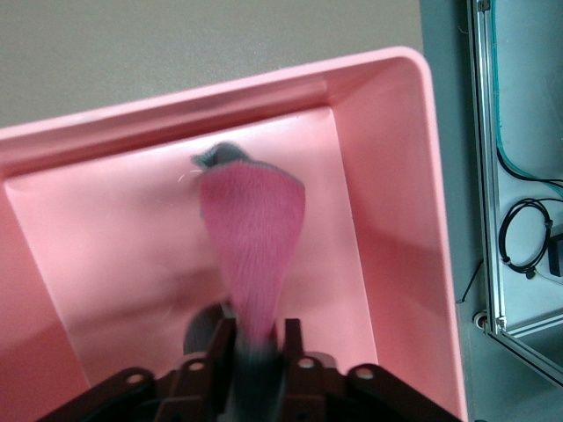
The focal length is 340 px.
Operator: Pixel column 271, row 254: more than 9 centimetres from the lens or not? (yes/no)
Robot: yes
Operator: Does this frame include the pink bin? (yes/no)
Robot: yes
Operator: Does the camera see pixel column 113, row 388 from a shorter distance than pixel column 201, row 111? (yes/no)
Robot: yes
